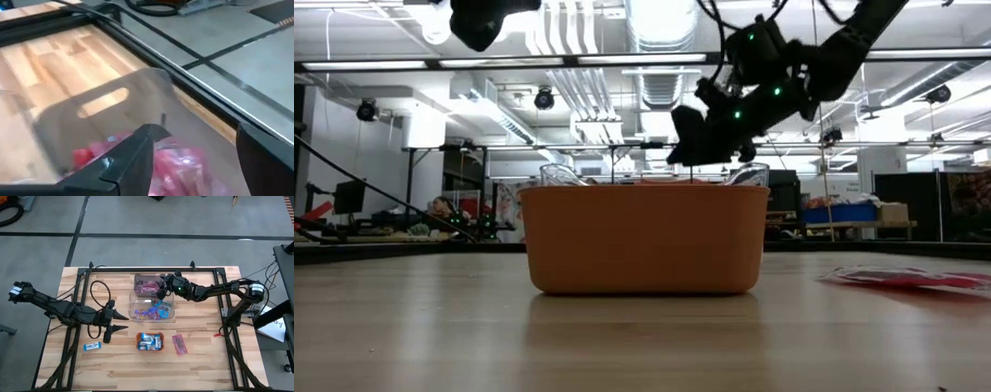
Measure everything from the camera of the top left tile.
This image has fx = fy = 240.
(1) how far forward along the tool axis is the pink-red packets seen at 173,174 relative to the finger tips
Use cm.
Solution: About 8.8 cm along the axis.
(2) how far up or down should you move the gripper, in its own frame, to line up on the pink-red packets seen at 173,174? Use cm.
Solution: Looks like 9.2 cm down.
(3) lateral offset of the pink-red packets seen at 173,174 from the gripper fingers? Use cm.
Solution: Something like 1.6 cm to the left.
